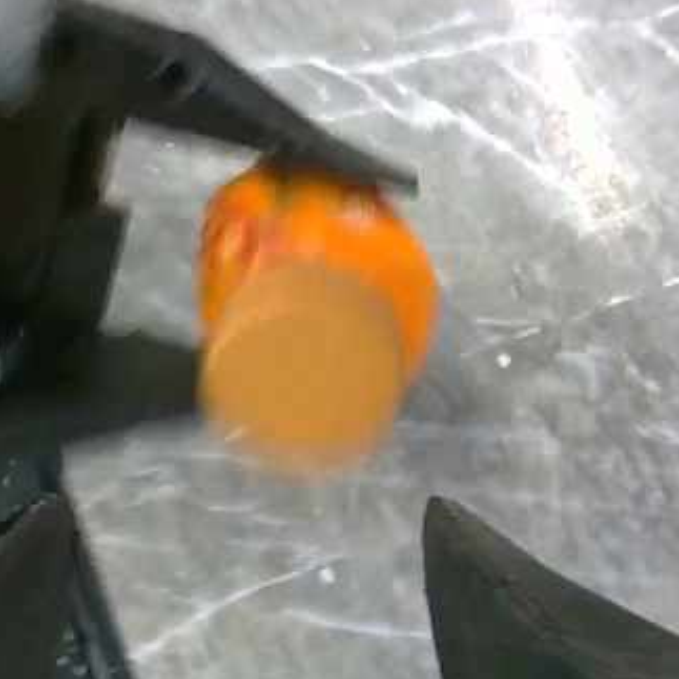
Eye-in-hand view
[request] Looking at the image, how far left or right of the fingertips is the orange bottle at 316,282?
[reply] right: 0.5 in
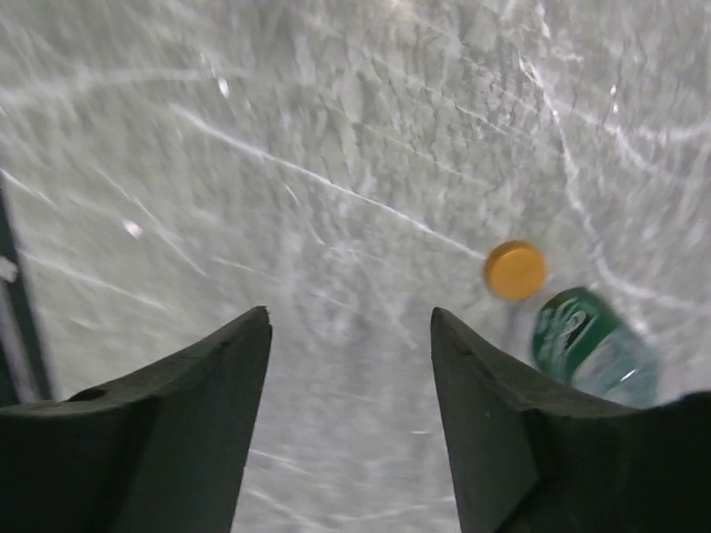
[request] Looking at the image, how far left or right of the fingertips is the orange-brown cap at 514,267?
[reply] right: 4.2 in
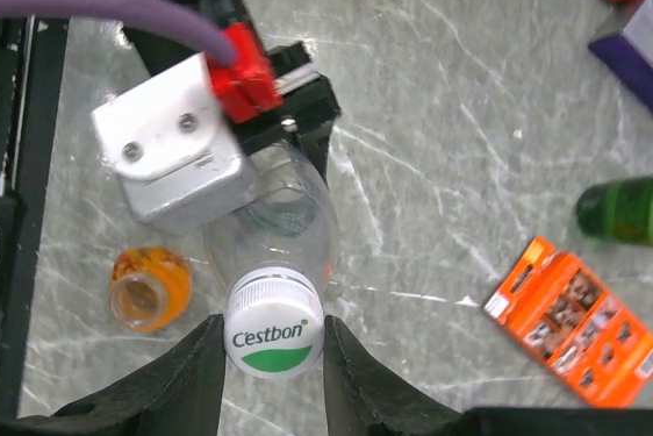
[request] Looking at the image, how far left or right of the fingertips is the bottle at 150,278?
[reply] left: 3.6 in
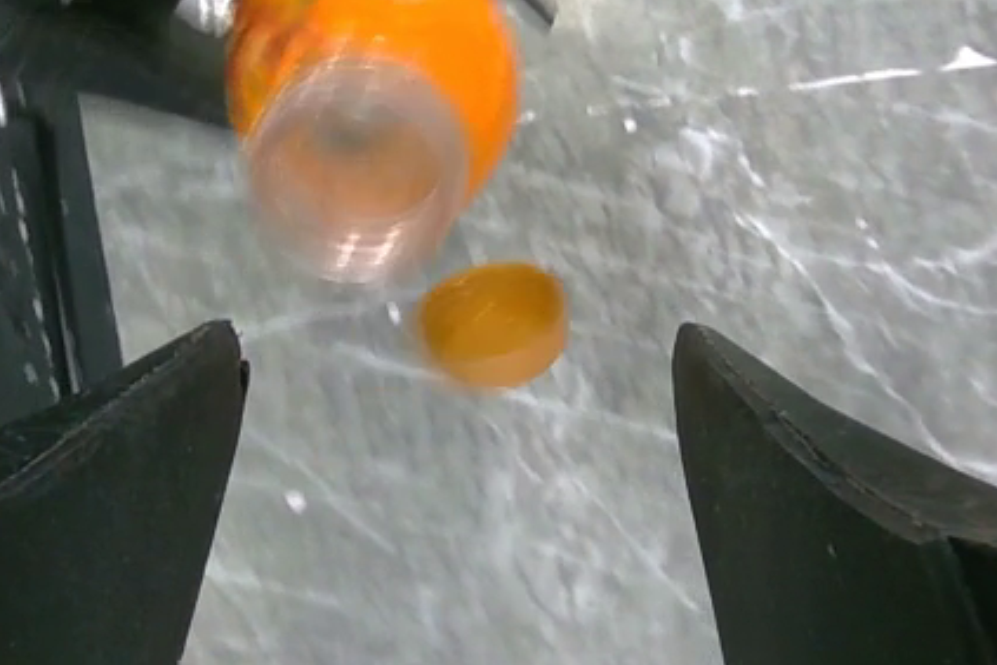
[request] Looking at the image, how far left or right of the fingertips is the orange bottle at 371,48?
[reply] left: 0.7 in
